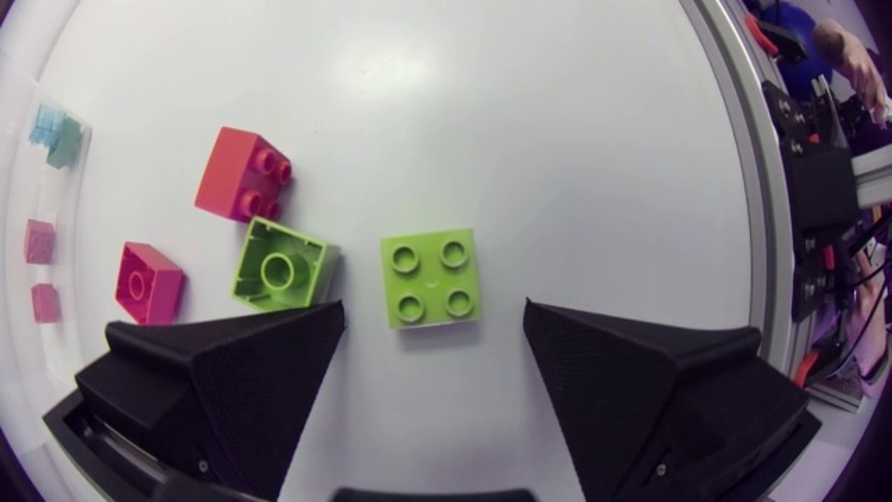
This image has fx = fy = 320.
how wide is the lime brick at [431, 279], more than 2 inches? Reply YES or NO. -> NO
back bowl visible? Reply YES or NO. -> NO
